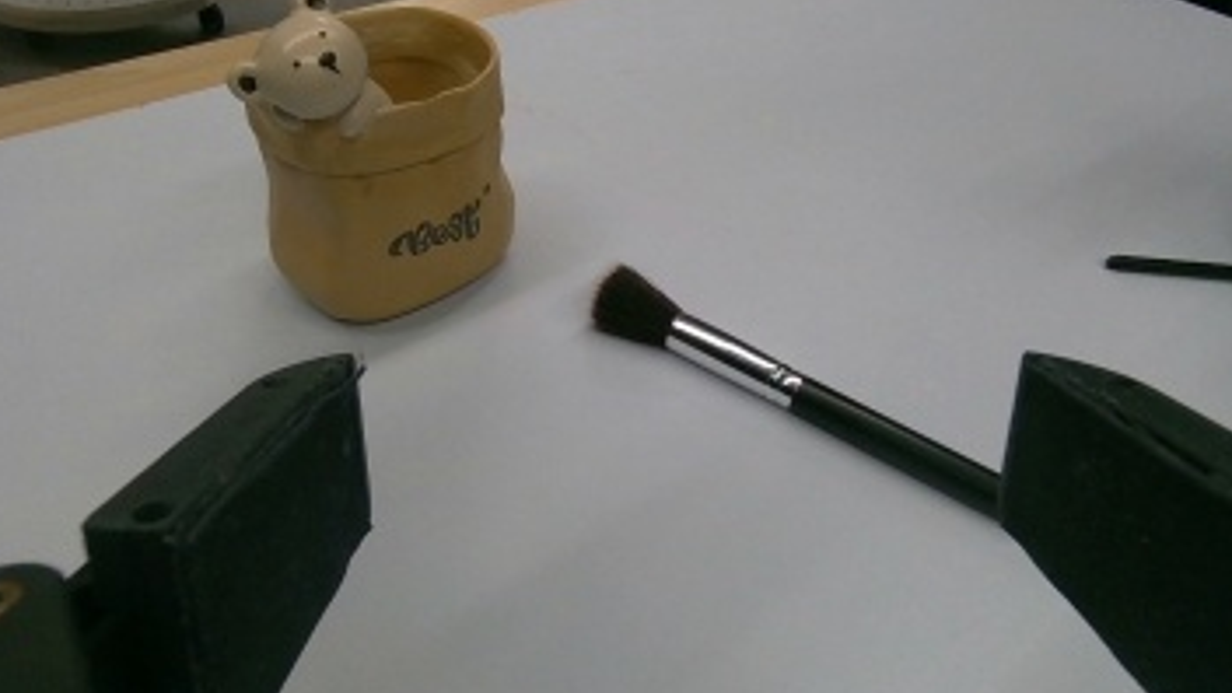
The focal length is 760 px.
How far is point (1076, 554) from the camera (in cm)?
8.3
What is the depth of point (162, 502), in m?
0.064
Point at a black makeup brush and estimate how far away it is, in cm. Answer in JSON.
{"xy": [775, 379], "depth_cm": 23.9}
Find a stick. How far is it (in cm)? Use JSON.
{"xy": [1184, 271], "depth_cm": 29.8}
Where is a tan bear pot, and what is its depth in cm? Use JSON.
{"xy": [390, 173], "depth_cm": 22.1}
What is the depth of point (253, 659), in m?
0.070
